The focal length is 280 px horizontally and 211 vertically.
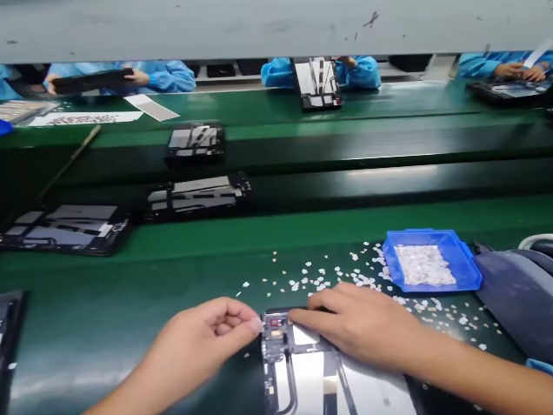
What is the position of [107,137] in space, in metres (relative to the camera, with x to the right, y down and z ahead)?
(-0.510, -0.279, 0.893)

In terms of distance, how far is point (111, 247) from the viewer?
547mm

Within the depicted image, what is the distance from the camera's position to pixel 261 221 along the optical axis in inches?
23.26

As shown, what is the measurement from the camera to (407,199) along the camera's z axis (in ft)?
2.048

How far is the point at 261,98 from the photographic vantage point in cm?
121.4

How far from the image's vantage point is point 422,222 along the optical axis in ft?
1.901

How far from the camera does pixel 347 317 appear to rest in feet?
0.861

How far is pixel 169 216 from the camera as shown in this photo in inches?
24.11

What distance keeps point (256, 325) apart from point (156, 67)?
142.1 centimetres

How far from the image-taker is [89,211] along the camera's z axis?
62.7 cm

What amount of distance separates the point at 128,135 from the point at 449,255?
3.150ft

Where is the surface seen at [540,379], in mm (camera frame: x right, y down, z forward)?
(244, 209, 229)

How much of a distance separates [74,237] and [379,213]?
2.063 ft

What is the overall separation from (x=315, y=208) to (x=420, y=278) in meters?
0.280

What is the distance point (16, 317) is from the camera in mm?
458

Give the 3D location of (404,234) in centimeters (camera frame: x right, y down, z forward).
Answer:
(23.5, 6.6, 48.8)

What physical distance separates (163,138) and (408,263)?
2.618 ft

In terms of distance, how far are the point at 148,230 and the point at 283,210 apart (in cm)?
28.5
